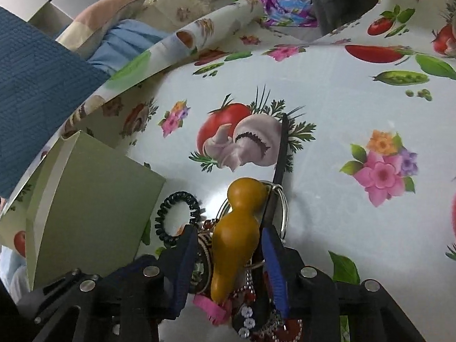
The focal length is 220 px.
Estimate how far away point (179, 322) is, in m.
0.156
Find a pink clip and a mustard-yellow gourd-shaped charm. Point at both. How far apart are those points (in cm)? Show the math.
Pink clip: pixel (209, 309), depth ~ 13.4 cm
Mustard-yellow gourd-shaped charm: pixel (236, 236), depth ~ 12.4 cm
Offset in the image plane ~ 6.4 cm
Depth offset = 13.4 - 12.4 = 1.0 cm
Total distance = sqrt(offset in the image plane**2 + depth offset**2) = sqrt(6.4**2 + 1.0**2) = 6.5 cm
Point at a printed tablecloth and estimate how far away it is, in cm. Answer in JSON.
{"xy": [352, 109], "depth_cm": 14.8}
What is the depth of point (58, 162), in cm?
30.5
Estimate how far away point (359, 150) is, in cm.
13.6
